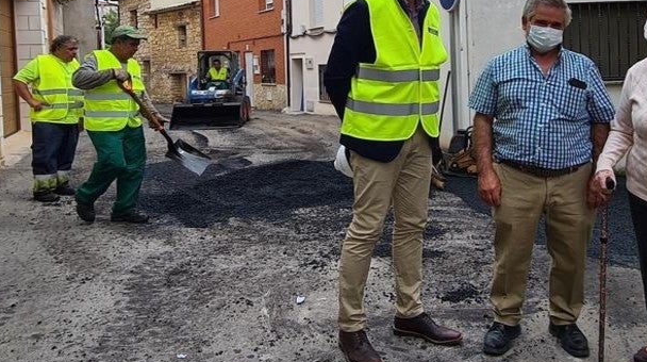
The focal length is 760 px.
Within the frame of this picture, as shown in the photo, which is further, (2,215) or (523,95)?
(2,215)

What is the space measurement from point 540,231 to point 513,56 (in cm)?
274

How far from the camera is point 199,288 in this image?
183 inches

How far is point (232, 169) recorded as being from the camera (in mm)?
9579

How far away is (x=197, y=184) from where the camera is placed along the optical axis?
8.47 m

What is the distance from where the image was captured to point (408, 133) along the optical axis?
10.8 feet

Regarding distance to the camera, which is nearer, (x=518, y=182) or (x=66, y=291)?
(x=518, y=182)

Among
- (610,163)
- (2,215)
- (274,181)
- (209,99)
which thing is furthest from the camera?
(209,99)

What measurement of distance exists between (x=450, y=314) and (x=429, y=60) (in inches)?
56.1

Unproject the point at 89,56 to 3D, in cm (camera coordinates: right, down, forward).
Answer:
(-190, -103, 657)

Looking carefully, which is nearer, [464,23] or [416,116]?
[416,116]

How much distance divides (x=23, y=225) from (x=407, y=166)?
4309 millimetres

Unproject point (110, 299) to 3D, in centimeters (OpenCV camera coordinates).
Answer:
(-119, 67, 446)

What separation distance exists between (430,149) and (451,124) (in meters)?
7.69

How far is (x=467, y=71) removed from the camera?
10.1 m

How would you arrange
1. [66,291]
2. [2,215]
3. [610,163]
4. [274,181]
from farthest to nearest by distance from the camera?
[274,181] → [2,215] → [66,291] → [610,163]

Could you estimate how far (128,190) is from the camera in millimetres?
6514

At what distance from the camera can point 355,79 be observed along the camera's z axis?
3319 mm

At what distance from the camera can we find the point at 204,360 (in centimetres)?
349

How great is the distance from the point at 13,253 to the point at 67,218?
4.17 ft

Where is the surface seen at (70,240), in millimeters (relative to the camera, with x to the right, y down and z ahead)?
(-1892, 449, 6035)

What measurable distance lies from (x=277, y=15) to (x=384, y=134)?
2470 centimetres

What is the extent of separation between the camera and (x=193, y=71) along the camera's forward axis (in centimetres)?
3569
